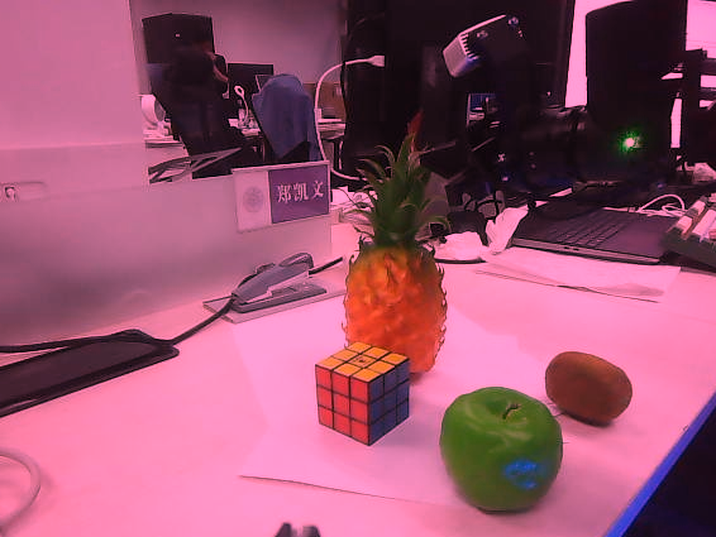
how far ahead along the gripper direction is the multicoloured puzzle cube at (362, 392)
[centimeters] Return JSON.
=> {"answer_cm": 29.1}
